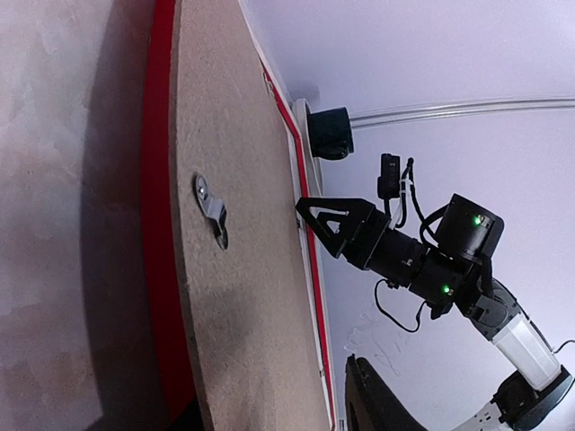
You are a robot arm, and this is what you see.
spatial distance the point at (x=117, y=258) to the point at (x=77, y=126) (centimetres) = 4.1
real distance the point at (x=331, y=313) to the point at (x=212, y=127) (centimetres) = 66.3
farther of the point at (x=77, y=126) and the point at (x=520, y=136) = point at (x=520, y=136)
excess range of the point at (x=212, y=127) relative to the point at (x=117, y=258) (centimetres) = 2.6
the point at (x=313, y=144) range from camera (centimetres) = 55.3
